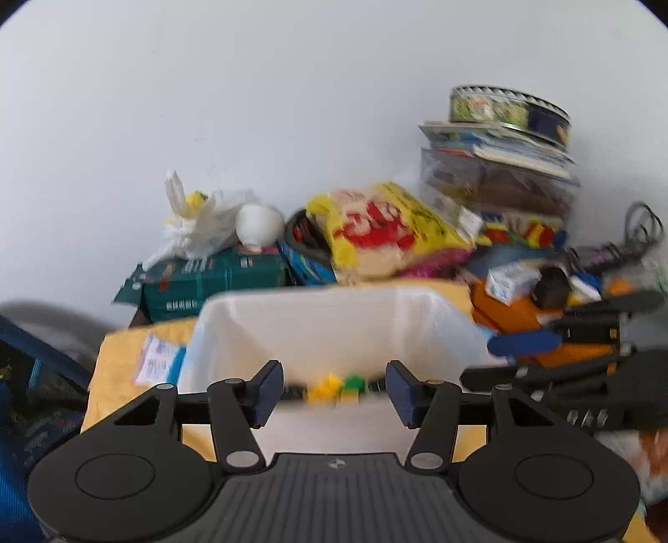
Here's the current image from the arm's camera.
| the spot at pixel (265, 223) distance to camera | 566 mm |
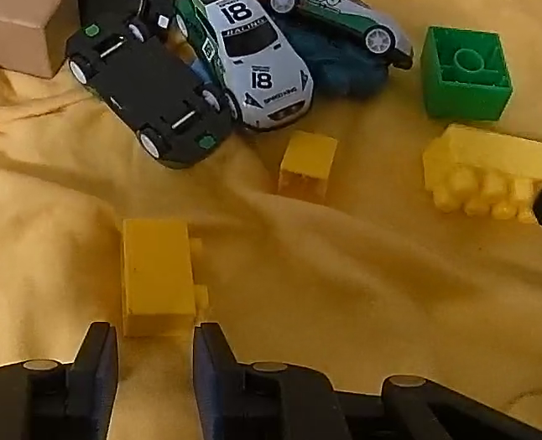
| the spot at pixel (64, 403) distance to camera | 102 mm |
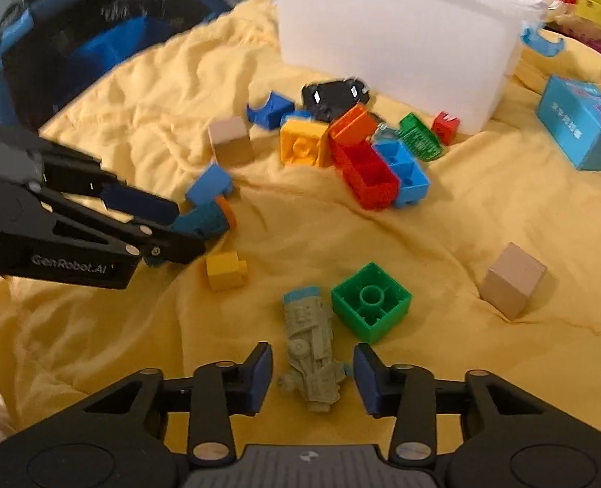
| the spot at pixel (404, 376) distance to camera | 91 mm |
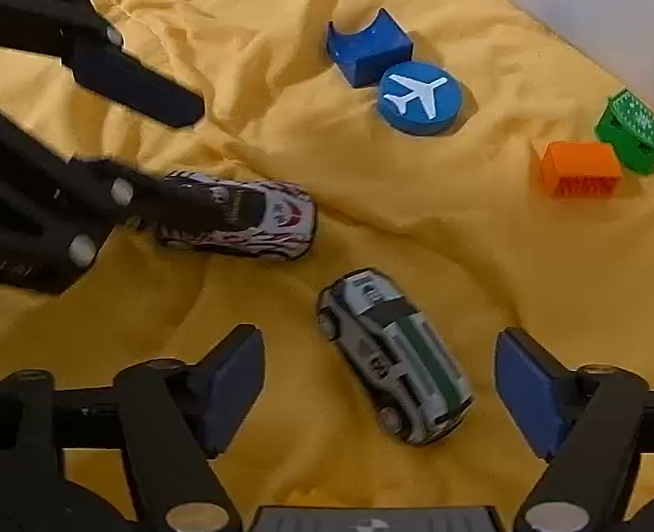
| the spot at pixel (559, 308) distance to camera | 222 mm |
